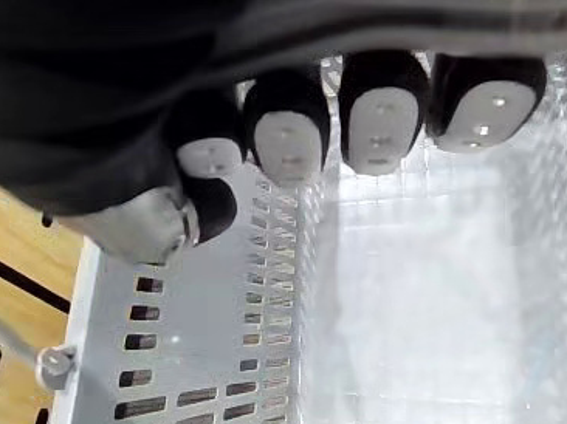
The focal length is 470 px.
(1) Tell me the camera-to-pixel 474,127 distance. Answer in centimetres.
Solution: 9.3
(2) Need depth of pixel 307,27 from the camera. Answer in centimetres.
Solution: 7.1
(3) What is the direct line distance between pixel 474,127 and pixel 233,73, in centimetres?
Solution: 5.0
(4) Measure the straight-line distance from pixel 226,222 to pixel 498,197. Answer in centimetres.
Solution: 27.7
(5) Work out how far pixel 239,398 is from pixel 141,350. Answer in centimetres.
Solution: 9.2
